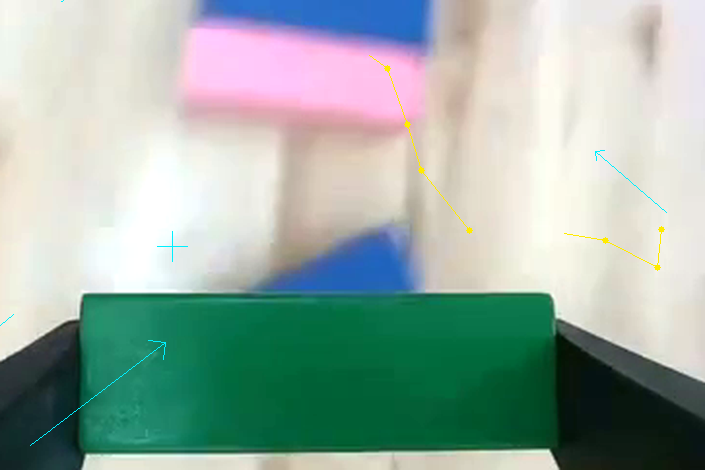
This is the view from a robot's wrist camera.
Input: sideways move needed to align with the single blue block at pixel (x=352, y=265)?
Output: right: 0.016 m
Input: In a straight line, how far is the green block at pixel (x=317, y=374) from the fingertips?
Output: 0.018 m
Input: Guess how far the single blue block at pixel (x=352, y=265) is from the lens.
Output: 0.196 m
